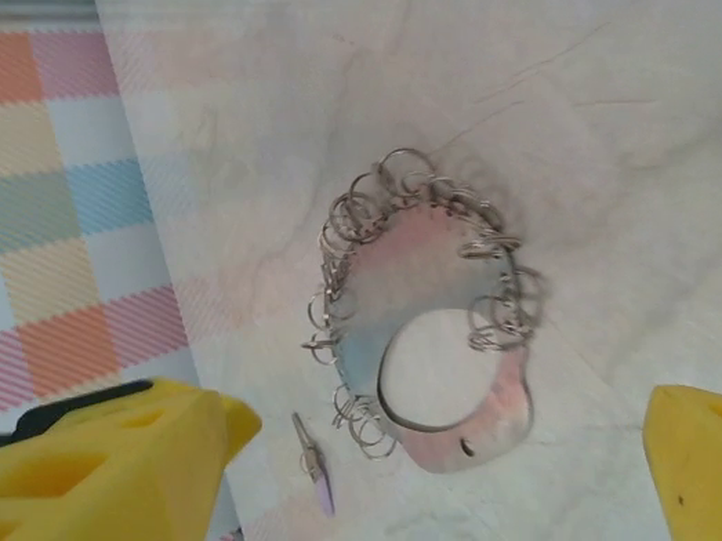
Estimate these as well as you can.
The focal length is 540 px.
In the wrist camera view, aligning the jaws with the key @ 318,472 takes a move of 7.9 cm left and 27.1 cm down.
The forward distance from the fingertips along the gripper's axis to the key @ 318,472 is 20.0 cm.
